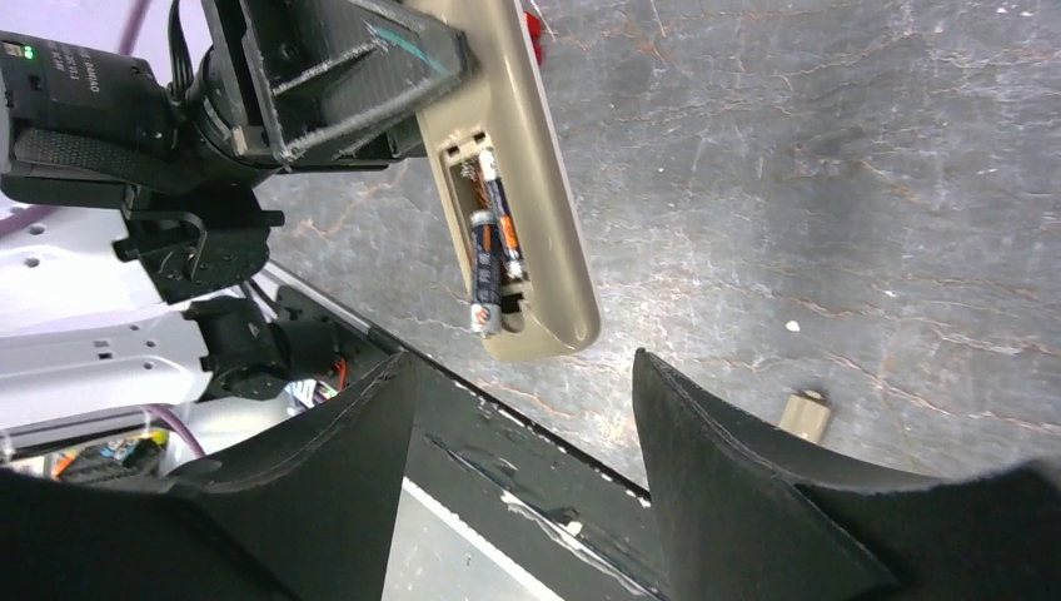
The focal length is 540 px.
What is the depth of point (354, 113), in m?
0.19
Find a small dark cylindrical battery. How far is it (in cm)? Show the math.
Pixel: (484, 222)
Endpoints: (486, 210), (486, 337)
Span in pixels = 337 − 210 = 127 px
Physical span ≈ 4.3 cm
Distance from the camera = focal length × physical span / span in pixels = 540 × 4.3 / 127 = 18.3 cm
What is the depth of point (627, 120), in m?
0.39
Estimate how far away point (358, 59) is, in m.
0.19
